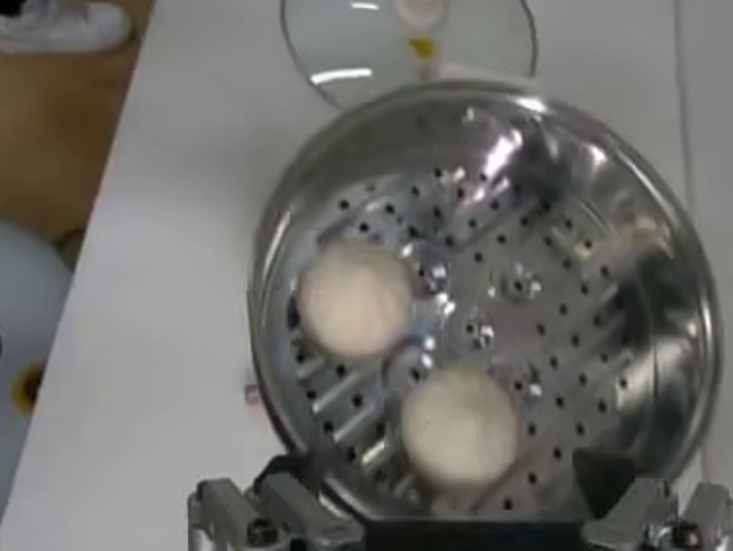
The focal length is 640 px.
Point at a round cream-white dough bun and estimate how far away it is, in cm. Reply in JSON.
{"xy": [357, 297], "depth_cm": 39.7}
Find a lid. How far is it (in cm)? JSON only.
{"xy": [365, 53], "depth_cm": 68.7}
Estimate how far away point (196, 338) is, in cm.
56.1
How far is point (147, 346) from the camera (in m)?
0.550
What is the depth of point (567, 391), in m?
0.453
